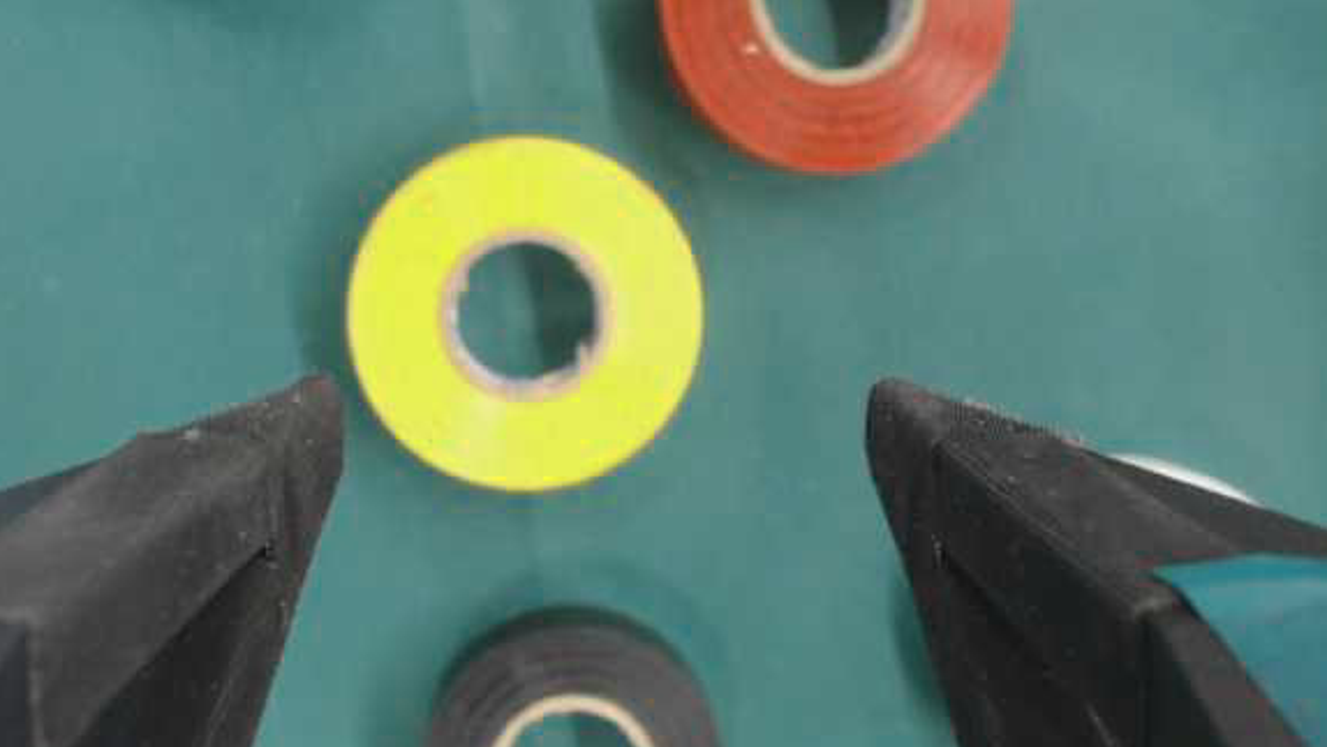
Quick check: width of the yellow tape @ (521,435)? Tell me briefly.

About 3.0 inches across.

